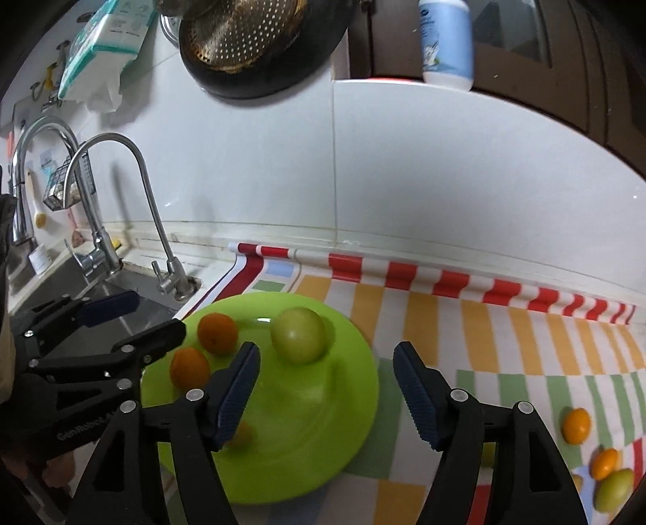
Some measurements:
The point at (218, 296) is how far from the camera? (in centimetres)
About 31.2cm from the camera.
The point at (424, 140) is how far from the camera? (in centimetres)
About 21.8cm from the camera.
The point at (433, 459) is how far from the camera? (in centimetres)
About 14.1cm from the camera.
